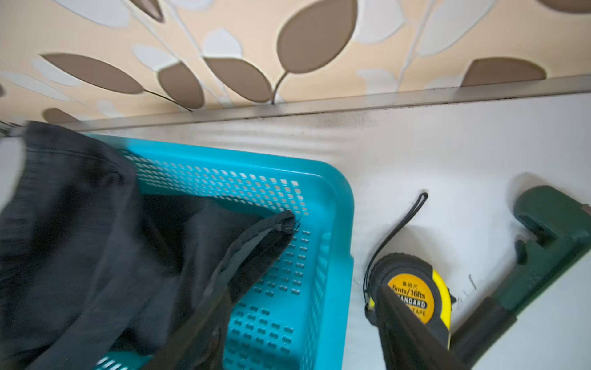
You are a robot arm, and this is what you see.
Query: From the camera's view, which side of the gripper, right or left, is the same side the dark tool handle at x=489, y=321 is on?
(A) right
(B) left
Result: (A)
Query: Would the dark tool handle have to move leftward in the picture to reach its centre?
(A) yes
(B) no
Result: (A)
